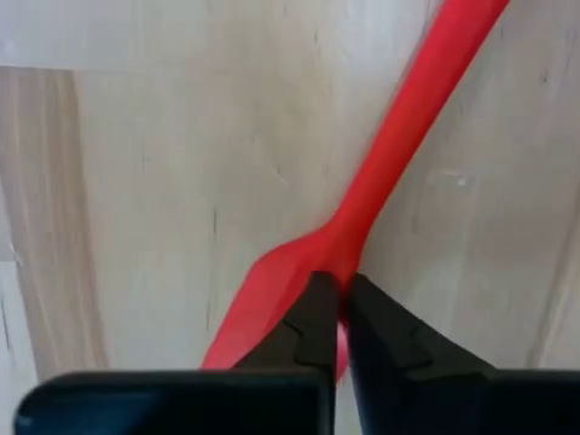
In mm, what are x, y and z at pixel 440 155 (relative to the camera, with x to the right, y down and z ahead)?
(31, -13, 79)

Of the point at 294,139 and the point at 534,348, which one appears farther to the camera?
the point at 534,348

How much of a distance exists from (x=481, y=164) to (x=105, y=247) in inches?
3.11

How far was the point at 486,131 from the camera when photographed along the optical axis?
7.7cm

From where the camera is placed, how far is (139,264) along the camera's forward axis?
0.084 meters

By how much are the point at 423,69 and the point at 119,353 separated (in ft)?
0.299

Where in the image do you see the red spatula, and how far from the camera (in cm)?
(386, 170), 8.1 cm

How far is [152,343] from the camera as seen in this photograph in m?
0.093

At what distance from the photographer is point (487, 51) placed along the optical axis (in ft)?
0.237

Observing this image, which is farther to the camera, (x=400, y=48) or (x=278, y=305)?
(x=278, y=305)

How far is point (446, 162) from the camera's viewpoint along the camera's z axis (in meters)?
0.079

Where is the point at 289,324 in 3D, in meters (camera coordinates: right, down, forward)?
(0.000, 0.020, 0.074)

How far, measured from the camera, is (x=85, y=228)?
0.259 ft

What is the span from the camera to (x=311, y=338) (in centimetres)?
6.8

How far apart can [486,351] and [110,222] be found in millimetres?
98

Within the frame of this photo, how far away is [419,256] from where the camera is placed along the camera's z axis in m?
0.087

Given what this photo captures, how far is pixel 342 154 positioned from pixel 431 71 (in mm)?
23
